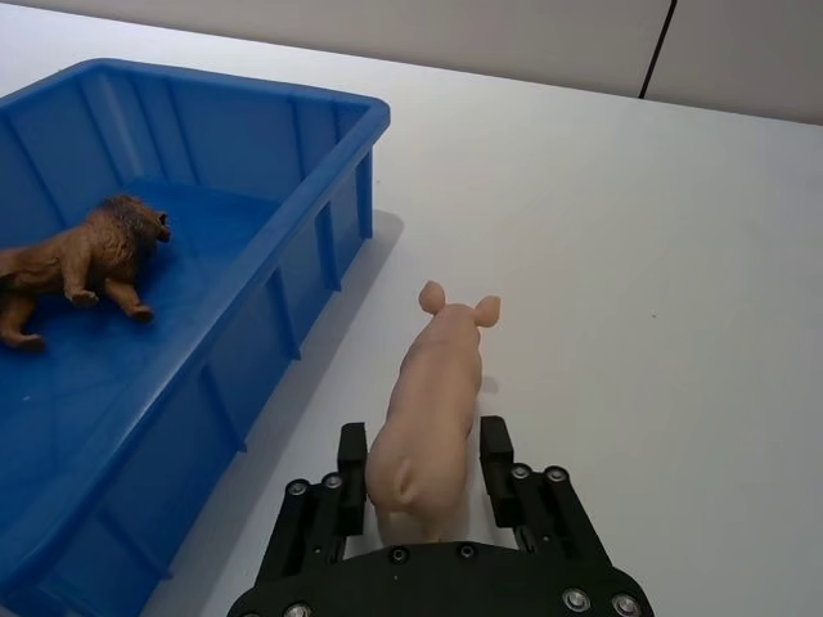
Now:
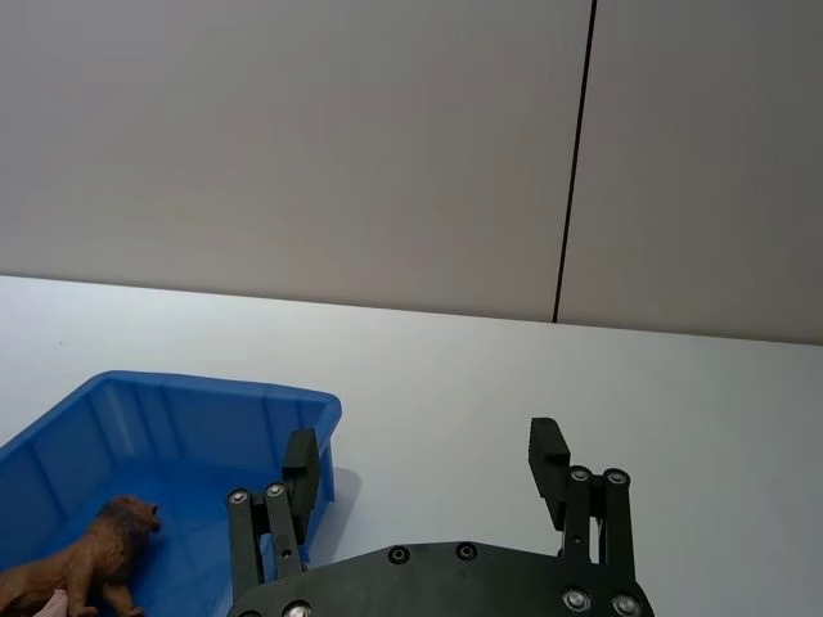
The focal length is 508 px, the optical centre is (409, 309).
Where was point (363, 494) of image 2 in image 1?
[405, 236]
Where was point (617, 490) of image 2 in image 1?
on the gripper
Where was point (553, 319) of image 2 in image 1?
[640, 94]
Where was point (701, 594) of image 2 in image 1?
[799, 368]
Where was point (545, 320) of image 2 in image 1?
[631, 95]
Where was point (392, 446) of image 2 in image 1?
[441, 196]
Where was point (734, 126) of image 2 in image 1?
out of view
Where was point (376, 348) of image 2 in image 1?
[424, 104]
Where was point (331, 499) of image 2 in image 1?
[368, 237]
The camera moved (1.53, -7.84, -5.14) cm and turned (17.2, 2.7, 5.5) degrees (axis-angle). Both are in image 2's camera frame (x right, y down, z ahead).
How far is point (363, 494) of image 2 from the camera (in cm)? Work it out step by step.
In image 1: (405, 236)
Lens distortion: small
Without the rotation = (405, 236) rotated by (-17.2, -2.7, -5.5) degrees = (381, 391)
Shift in y = 391 - 494 = -103 px
Pixels from centre = 391 - 309 = 82 px
Depth = (focal length * move down - pixels from centre * move ahead) / shift = (508 * (-7.84) - 82 * (-5.14)) / (-103) = (-3982.72 - (-421.48)) / (-103) = -3561.24 / (-103) = 34.6 cm
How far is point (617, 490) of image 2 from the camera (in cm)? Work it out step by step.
In image 1: it moves with the camera, so can't triangulate
Estimated depth: about 14.7 cm
